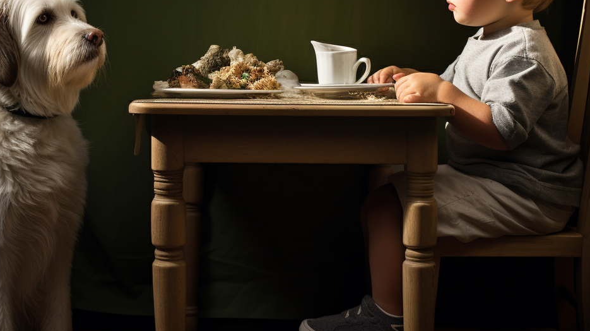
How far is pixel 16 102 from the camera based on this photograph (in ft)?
4.27

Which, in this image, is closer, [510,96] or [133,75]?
[510,96]

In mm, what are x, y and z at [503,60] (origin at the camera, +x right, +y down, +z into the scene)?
(456, -231, 1333)

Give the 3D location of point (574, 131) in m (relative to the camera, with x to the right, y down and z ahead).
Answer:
(0.69, -0.09, 1.54)

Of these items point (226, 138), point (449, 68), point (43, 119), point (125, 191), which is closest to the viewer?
point (226, 138)

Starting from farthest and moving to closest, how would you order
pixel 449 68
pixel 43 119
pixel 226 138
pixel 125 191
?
pixel 125 191 > pixel 449 68 > pixel 43 119 > pixel 226 138

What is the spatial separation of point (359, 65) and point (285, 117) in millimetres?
893

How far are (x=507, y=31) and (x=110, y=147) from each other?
49.8 inches

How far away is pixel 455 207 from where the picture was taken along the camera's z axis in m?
1.28

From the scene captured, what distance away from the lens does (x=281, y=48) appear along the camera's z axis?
1929mm

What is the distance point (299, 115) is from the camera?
1.08m

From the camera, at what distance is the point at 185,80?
1.50m

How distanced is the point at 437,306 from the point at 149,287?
3.11 feet

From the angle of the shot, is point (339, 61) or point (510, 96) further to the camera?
point (339, 61)

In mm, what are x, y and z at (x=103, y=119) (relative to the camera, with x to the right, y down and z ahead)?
(-642, -155, 1963)

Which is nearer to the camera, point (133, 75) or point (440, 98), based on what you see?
point (440, 98)

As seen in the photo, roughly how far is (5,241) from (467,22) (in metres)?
1.19

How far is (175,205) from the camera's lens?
3.74 ft

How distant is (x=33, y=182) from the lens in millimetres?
1301

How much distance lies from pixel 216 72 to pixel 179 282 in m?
0.63

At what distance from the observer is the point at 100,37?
4.21 ft

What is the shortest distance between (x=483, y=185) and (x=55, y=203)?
0.95 m

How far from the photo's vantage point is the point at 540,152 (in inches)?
53.8
